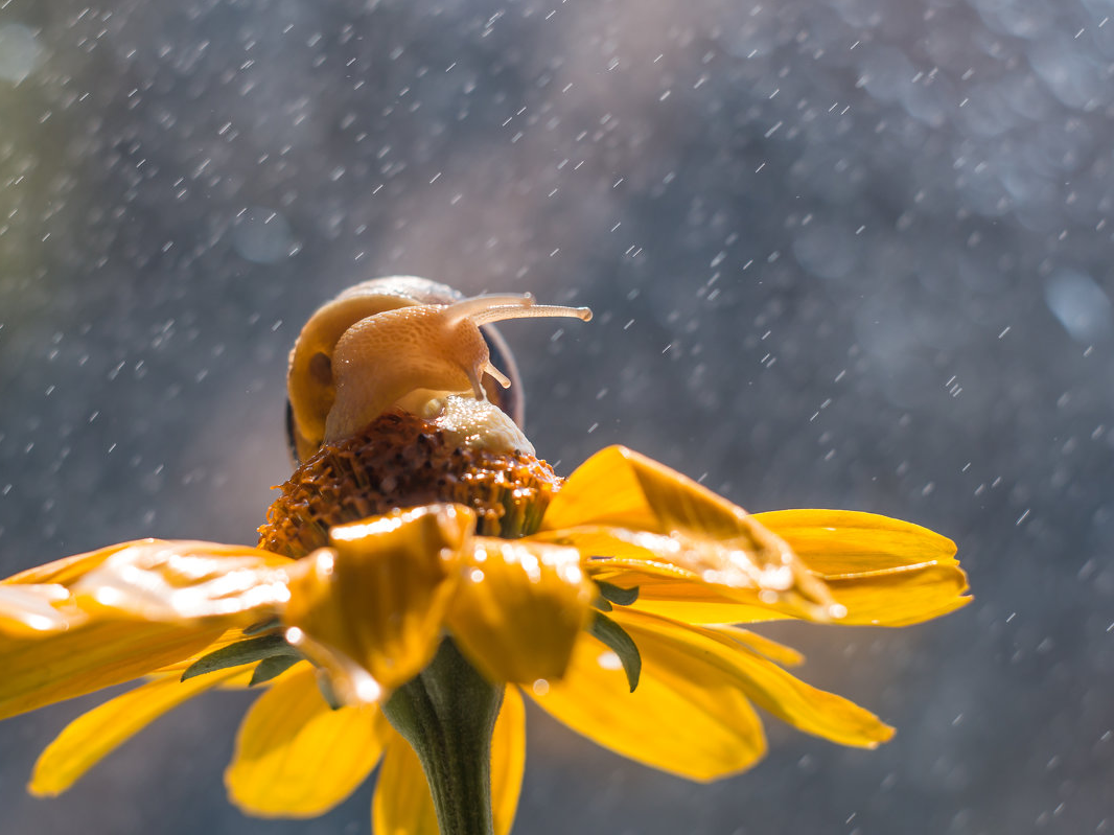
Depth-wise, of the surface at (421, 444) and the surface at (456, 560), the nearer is the surface at (456, 560).
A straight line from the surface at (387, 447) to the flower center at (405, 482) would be 3 mm long.
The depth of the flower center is 99 mm.
